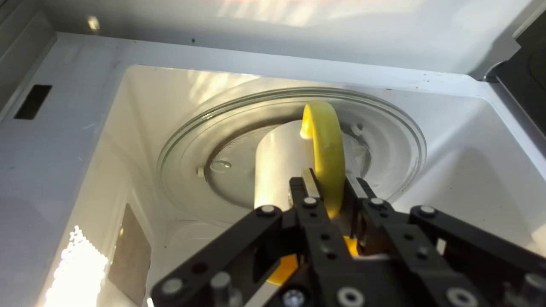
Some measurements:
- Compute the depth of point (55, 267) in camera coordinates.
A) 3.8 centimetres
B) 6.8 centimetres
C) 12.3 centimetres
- C)
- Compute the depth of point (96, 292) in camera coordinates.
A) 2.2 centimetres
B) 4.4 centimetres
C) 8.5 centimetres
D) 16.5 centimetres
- D)
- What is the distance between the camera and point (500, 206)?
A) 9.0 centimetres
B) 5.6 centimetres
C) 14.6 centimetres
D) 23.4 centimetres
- D)
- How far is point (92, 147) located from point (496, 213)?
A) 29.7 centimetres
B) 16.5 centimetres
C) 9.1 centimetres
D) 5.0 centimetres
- A)
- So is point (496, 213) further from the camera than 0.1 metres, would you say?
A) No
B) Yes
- B)
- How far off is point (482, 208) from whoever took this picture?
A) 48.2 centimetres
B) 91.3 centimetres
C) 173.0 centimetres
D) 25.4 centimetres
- D)
